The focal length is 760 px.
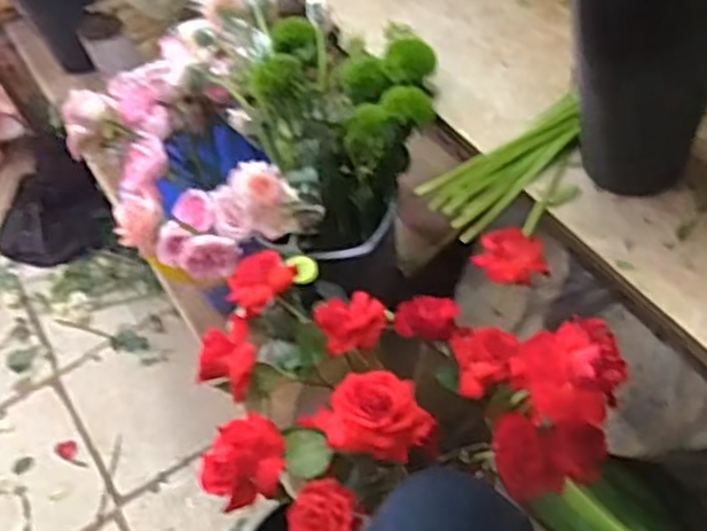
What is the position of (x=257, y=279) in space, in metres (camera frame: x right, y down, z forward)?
(-0.101, 0.016, 0.869)

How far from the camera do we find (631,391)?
92.1cm

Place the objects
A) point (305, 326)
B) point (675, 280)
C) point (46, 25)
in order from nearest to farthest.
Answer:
point (675, 280) → point (305, 326) → point (46, 25)

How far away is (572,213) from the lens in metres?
0.84

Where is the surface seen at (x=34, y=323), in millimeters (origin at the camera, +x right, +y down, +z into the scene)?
(-768, 145, 2010)

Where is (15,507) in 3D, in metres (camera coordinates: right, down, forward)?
(-0.678, 0.497, 1.675)

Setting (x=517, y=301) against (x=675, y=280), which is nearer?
(x=675, y=280)

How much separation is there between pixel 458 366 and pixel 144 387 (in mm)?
1137

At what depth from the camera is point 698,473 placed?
98.3 centimetres

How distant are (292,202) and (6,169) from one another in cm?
175.1

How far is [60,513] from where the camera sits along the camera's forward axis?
1648mm

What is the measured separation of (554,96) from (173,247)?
55.1 centimetres

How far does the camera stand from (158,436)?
5.640 ft

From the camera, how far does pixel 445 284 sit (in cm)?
120.3

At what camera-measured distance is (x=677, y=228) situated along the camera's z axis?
2.656 ft

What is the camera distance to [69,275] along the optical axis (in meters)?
2.10

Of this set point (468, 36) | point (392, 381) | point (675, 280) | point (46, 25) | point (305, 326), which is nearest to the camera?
point (392, 381)

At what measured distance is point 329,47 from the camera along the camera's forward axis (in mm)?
1144

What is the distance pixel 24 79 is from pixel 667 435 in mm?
2051

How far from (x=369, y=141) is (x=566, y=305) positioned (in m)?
0.34

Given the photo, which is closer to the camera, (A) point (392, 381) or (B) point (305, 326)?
(A) point (392, 381)

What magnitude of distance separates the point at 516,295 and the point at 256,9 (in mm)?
576

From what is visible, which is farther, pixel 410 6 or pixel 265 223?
pixel 410 6
